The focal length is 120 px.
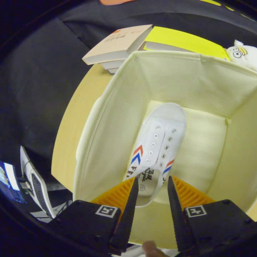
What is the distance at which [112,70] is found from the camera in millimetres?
305

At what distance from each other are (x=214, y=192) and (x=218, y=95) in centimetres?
19.9

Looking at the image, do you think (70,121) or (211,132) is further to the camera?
(70,121)

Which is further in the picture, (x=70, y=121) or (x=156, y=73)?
(x=70, y=121)

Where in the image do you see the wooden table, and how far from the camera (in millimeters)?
(69, 132), 305 millimeters

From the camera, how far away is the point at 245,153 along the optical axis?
9.1 centimetres

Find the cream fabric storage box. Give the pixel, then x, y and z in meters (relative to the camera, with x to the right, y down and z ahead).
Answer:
(108, 117), at (-0.024, -0.014, 0.134)

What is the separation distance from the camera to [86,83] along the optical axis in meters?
0.350

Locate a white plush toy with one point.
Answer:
(253, 57)

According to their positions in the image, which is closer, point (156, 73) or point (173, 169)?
point (156, 73)

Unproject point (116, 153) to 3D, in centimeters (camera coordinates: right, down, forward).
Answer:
(-1.9, 4.1, 16.8)

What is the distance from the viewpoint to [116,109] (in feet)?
0.470

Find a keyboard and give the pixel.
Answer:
(37, 185)

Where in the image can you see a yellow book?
(185, 40)

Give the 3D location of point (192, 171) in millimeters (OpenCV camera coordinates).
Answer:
(116, 96, 180)

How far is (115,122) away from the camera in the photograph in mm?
149

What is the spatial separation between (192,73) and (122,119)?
4.93 inches

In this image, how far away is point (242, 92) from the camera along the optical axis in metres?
0.099

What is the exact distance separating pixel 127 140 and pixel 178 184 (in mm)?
113

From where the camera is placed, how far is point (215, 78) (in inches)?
4.35

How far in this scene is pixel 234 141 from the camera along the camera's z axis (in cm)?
13.4

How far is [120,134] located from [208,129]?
173 mm
